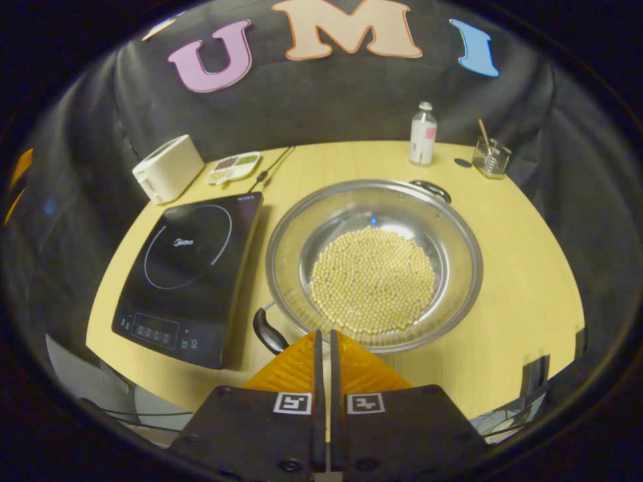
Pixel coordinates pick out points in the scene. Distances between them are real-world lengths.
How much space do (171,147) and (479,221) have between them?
813mm

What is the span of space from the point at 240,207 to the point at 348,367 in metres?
0.355

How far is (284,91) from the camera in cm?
46.4

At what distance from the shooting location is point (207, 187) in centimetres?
54.8

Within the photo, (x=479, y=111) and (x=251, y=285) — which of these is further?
(x=479, y=111)

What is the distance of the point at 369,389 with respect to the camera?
0.240ft

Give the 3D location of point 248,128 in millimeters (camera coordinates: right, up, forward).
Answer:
(-232, 407, 568)

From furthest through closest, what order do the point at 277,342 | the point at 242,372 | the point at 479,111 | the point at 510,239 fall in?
1. the point at 479,111
2. the point at 510,239
3. the point at 242,372
4. the point at 277,342

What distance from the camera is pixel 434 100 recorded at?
1.460 feet

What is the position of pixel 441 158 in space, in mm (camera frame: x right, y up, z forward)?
(347, 277, 515)

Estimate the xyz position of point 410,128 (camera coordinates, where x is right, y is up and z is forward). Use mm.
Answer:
(279, 410, 554)

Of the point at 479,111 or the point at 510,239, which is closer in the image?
the point at 510,239

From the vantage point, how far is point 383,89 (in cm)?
44.4

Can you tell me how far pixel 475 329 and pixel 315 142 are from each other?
691mm

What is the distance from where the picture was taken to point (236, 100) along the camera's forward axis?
470 mm

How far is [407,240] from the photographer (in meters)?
0.326

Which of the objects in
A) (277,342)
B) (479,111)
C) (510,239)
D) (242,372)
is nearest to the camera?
(277,342)

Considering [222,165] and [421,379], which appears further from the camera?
[222,165]

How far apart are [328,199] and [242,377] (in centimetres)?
32.8

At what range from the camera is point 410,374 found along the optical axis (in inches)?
8.02

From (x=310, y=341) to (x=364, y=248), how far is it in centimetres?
22.8

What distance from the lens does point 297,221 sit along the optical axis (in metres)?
0.315

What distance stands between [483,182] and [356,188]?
38.8cm
